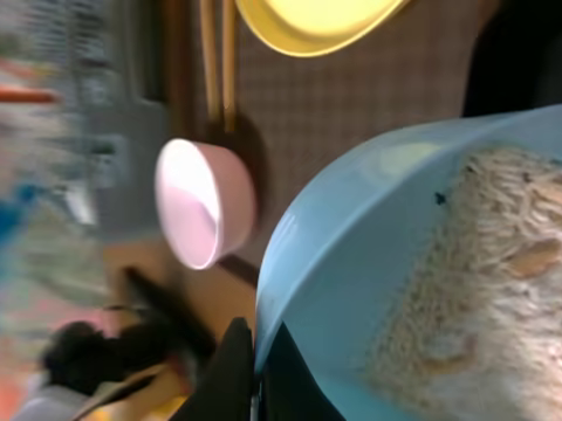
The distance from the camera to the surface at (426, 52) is 19.8 centimetres.
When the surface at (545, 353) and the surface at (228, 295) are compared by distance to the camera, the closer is the surface at (545, 353).
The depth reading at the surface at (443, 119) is 19.7 centimetres.
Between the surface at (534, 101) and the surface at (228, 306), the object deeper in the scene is the surface at (228, 306).
